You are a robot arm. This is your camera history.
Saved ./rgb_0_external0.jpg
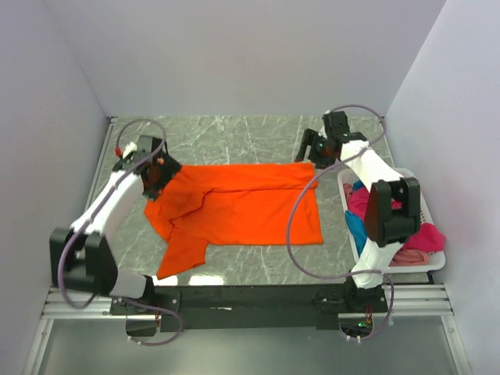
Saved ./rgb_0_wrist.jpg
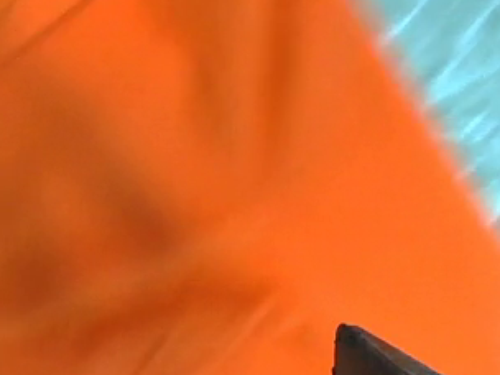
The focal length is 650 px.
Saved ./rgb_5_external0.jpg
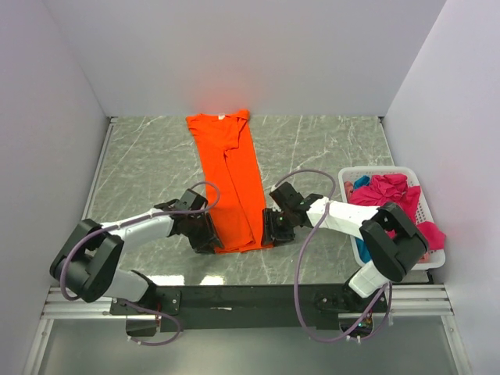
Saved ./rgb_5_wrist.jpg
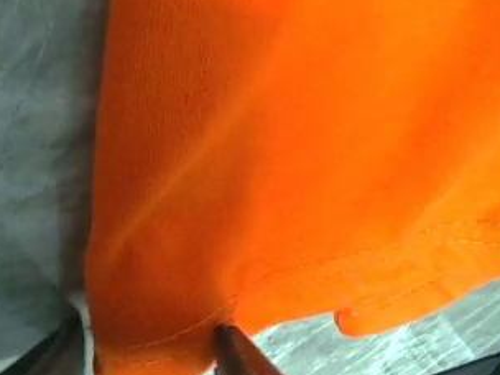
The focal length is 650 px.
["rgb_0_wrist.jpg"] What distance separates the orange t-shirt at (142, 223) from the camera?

The z-distance from the camera to the orange t-shirt at (142, 223) is 263 millimetres.

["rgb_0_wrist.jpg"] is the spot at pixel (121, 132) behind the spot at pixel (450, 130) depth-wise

no

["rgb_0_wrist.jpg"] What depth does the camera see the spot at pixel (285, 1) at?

Along the camera's viewing axis, the spot at pixel (285, 1) is 267 millimetres out.

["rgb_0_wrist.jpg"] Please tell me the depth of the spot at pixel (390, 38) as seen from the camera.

The spot at pixel (390, 38) sits 298 millimetres from the camera.

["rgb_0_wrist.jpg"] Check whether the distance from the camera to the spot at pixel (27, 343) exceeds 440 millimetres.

no

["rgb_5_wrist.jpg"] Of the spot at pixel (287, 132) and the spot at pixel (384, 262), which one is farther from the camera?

Comparing the spot at pixel (287, 132) and the spot at pixel (384, 262), the more distant object is the spot at pixel (384, 262).

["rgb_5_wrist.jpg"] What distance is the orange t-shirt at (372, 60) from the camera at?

Looking through the camera, the orange t-shirt at (372, 60) is about 125 millimetres away.

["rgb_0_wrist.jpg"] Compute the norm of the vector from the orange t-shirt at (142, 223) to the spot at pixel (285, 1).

The direct distance between the orange t-shirt at (142, 223) and the spot at pixel (285, 1) works out to 105 millimetres.

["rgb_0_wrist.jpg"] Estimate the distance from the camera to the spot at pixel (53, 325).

Along the camera's viewing axis, the spot at pixel (53, 325) is 257 millimetres out.

